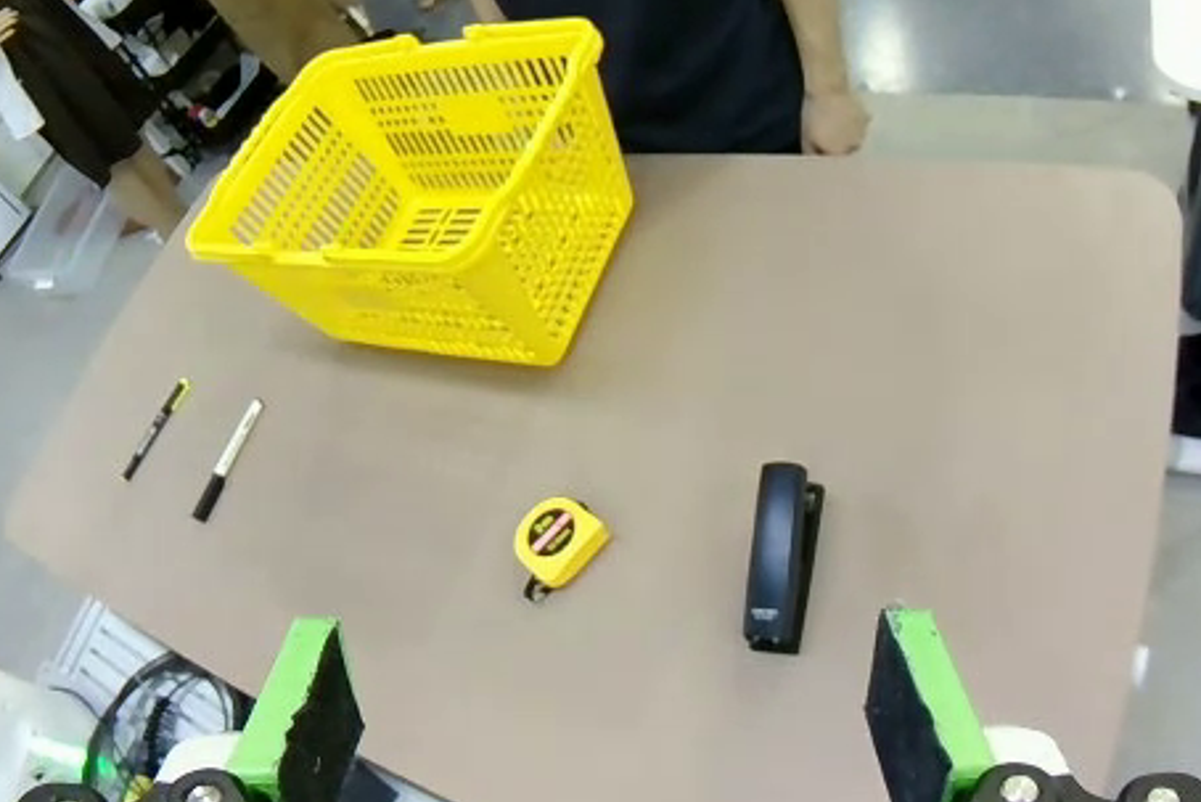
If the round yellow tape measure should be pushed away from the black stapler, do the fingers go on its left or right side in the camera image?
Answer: right
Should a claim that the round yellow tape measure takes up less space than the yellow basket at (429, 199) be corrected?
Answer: no
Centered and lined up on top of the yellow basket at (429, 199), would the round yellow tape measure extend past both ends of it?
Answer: no
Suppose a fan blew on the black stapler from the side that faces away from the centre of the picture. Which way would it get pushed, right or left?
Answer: left
